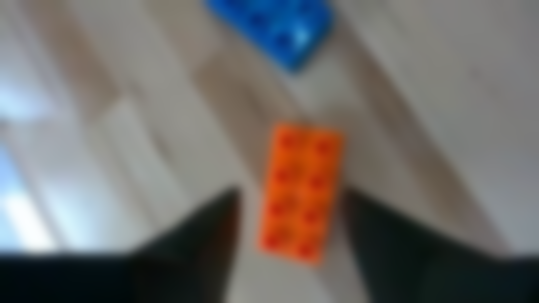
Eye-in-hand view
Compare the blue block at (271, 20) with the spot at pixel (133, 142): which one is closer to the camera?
It looks like the blue block at (271, 20) is nearer.
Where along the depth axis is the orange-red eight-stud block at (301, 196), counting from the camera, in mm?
The depth is 124 mm.
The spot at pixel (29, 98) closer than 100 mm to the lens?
nope
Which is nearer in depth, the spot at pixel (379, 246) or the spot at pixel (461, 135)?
It's the spot at pixel (379, 246).
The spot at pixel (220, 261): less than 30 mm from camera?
nope
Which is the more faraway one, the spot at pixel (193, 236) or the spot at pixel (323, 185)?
It's the spot at pixel (323, 185).
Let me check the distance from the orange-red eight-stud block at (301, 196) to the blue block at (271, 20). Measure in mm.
Approximately 82 mm.
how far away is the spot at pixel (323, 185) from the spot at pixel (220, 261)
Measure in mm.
Straight line: 61 mm.
